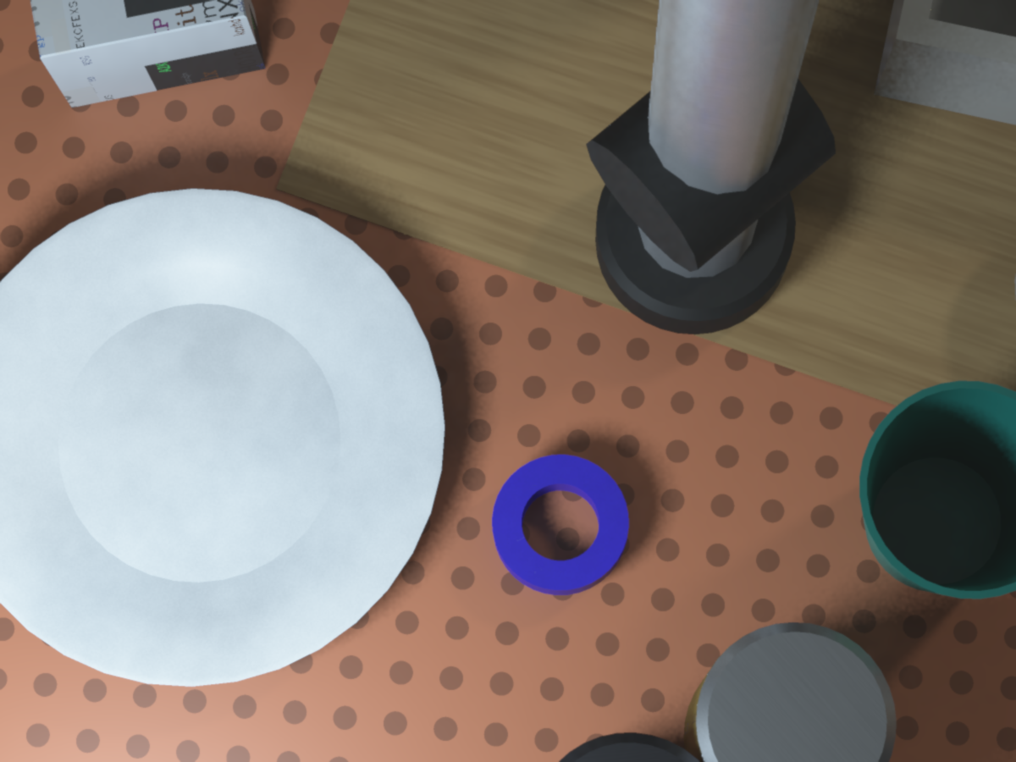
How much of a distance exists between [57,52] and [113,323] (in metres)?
0.12

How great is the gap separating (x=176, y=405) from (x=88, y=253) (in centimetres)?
7.4

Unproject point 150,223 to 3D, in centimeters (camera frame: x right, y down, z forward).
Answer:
(-15.1, -6.6, 108.7)

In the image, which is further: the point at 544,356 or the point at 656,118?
the point at 544,356

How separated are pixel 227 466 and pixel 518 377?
12.8cm

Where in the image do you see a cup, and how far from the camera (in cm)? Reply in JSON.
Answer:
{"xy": [945, 490], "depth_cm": 107.5}

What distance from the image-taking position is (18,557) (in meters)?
1.06

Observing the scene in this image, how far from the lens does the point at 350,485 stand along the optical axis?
1077mm

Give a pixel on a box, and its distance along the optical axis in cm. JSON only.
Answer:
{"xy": [143, 44], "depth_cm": 105.9}

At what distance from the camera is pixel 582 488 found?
3.487ft

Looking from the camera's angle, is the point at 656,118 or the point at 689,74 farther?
the point at 656,118

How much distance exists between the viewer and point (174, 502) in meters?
1.08

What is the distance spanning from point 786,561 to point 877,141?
0.19 meters

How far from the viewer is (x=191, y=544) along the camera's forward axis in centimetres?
107.7

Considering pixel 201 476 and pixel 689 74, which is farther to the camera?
pixel 201 476

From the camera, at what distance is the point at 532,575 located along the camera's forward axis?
105.6 centimetres

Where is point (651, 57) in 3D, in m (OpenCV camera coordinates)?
(0.062, -0.140, 1.116)

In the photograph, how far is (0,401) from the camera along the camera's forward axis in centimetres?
107.9

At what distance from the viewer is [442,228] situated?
110.4 centimetres
